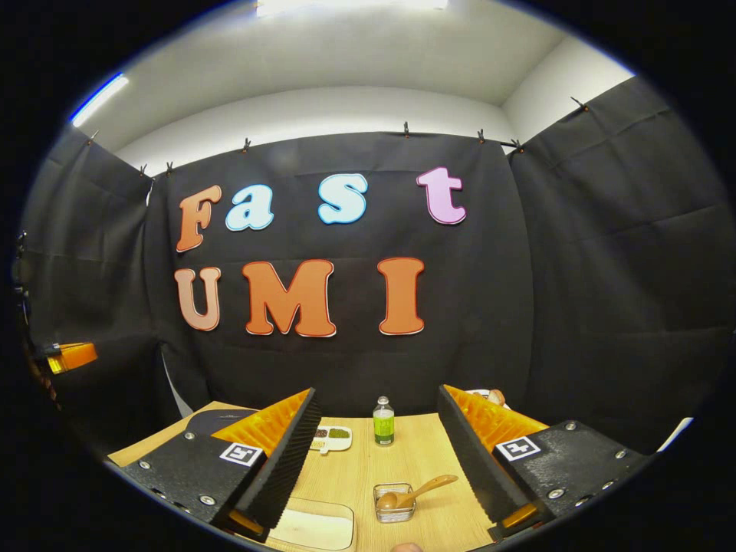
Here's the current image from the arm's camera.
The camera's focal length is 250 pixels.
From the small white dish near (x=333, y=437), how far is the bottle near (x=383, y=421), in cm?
21.6 centimetres
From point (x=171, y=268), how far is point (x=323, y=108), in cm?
134.8 centimetres
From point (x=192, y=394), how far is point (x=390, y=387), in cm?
107.1 centimetres
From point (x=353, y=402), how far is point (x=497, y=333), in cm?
65.7 centimetres
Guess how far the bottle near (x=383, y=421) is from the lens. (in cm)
58.8 centimetres
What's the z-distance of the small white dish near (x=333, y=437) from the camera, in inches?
25.2 inches
